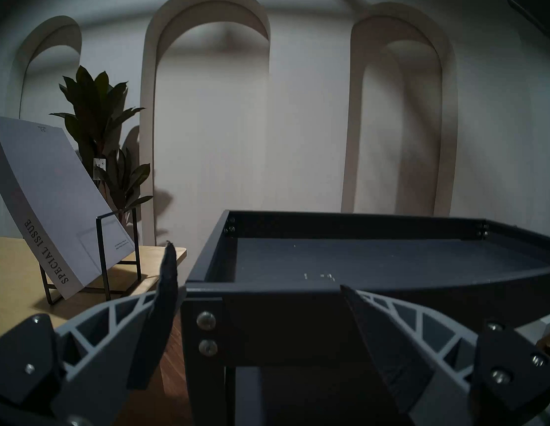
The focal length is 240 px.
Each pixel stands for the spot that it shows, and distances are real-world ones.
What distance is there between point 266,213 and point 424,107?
1795 mm

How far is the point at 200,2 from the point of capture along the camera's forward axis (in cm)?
148.3

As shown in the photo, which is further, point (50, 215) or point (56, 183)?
point (56, 183)

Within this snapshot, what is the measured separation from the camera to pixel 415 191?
1.745 m

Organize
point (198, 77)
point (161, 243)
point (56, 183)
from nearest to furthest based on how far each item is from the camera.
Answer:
point (56, 183)
point (198, 77)
point (161, 243)

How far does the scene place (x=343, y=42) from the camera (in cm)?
140.9

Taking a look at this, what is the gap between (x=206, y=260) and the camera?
0.658ft

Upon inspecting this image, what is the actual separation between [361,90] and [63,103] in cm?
221.6

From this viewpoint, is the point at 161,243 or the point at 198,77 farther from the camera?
the point at 161,243

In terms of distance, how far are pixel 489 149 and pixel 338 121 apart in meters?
1.160

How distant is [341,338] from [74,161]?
0.519 m

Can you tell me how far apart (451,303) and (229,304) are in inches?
6.40

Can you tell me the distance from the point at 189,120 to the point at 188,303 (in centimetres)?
171.4

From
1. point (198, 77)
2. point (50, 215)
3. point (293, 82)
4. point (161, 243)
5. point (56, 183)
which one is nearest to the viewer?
point (50, 215)

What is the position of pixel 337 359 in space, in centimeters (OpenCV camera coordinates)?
(4.4, 10.2, 15.8)

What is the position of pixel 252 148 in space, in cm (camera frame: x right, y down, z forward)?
(-15.0, -44.3, 165.1)

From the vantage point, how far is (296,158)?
150.0 cm

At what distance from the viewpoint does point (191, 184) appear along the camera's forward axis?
1.681m

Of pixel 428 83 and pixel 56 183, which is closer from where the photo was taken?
pixel 56 183

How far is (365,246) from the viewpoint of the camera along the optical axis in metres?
0.475

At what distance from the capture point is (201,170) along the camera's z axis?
166.7 centimetres

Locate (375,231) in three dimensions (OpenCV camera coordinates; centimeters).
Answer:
(22.4, 4.0, 53.0)

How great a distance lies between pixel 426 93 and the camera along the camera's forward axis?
165.0cm
